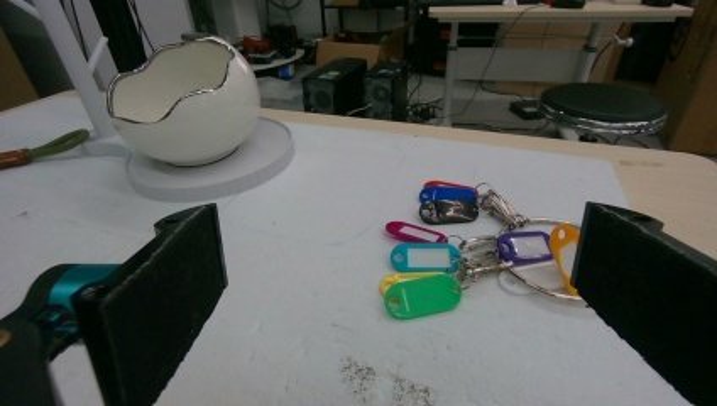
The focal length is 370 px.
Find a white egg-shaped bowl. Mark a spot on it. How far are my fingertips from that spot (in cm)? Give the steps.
Where the fingertips would meet: at (387, 224), depth ≈ 11.2 cm
White egg-shaped bowl: at (183, 102), depth ≈ 29.1 cm
Forward = object depth − fingertip depth = 29.1 − 11.2 = 17.9 cm
Right of the fingertips ≈ -14.8 cm
Down from the fingertips ≈ -8.6 cm
Straight-line distance = √(forward² + right² + down²) = √(17.9² + (-14.8)² + (-8.6)²) = 24.8 cm
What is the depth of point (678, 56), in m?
1.811
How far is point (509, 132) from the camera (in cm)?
190.7
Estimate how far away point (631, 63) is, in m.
2.066
